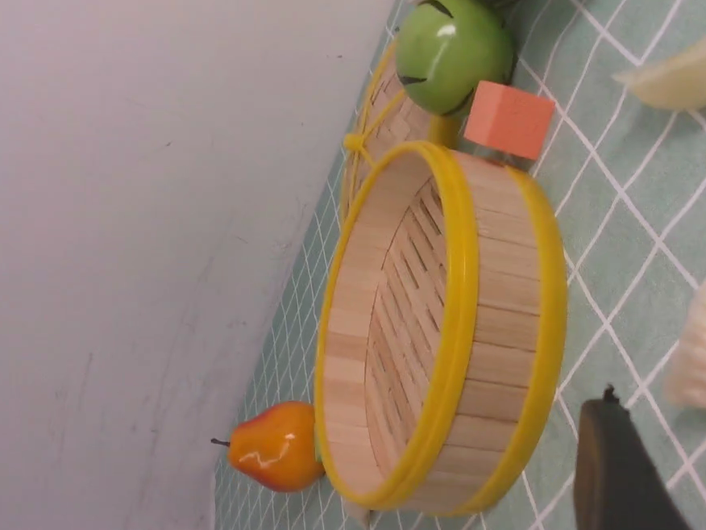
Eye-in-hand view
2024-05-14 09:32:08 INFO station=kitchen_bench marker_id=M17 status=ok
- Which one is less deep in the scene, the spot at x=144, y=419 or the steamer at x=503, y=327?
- The steamer at x=503, y=327 is nearer the lens.
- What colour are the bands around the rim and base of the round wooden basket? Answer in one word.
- Yellow
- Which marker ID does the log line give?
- The log line gives the marker ID as M17.
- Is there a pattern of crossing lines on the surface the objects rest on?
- Yes, there is.
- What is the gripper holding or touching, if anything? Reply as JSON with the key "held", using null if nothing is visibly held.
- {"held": null}
